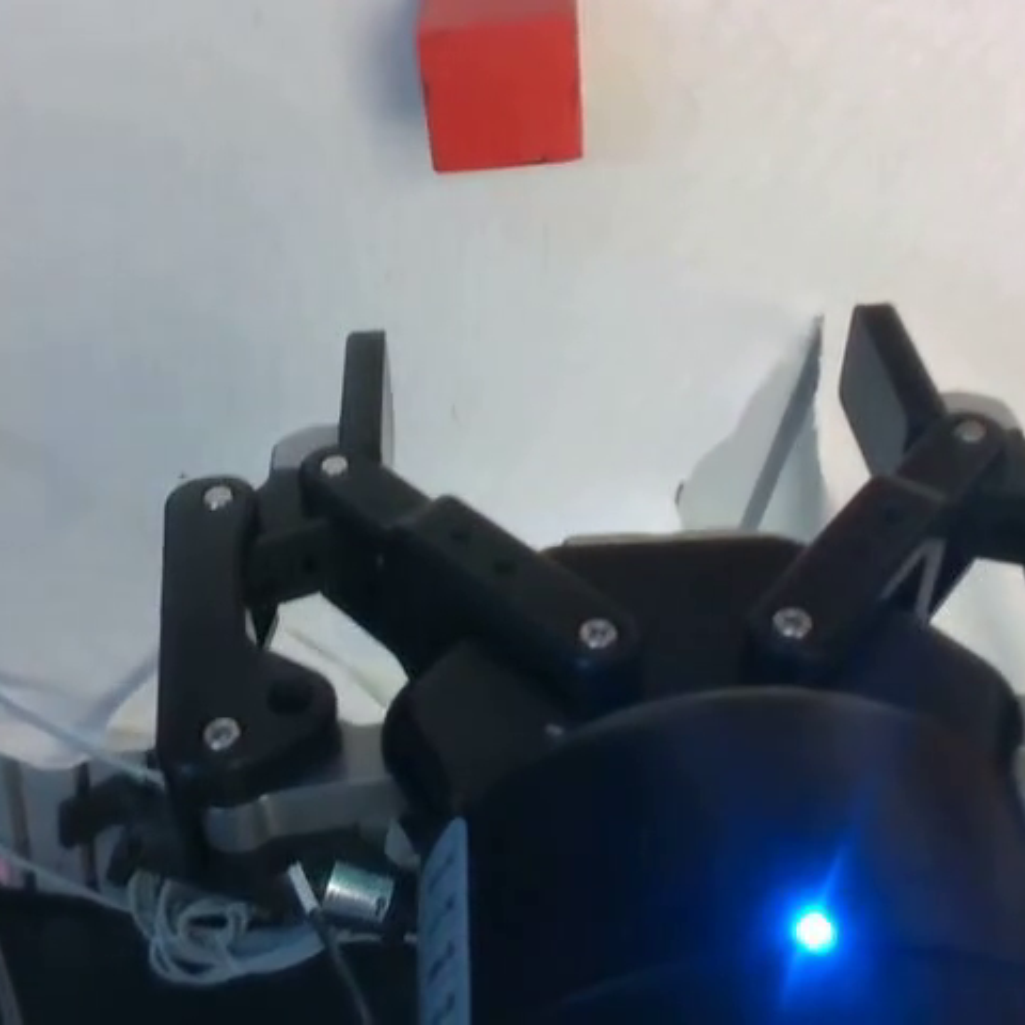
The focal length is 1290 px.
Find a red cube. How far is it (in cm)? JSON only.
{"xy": [500, 84], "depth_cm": 40.5}
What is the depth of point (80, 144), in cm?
48.9
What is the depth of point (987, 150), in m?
0.47
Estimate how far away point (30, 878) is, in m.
0.84
